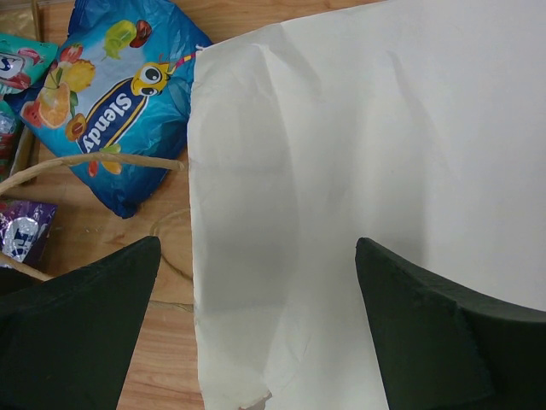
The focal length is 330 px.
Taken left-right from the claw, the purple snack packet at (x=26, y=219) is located 23.7 cm to the left.
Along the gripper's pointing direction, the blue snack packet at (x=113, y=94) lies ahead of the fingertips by 18.6 cm.
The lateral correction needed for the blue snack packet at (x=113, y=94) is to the left.
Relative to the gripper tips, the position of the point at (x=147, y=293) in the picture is lower.
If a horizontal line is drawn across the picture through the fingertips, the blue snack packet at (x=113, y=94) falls above it.
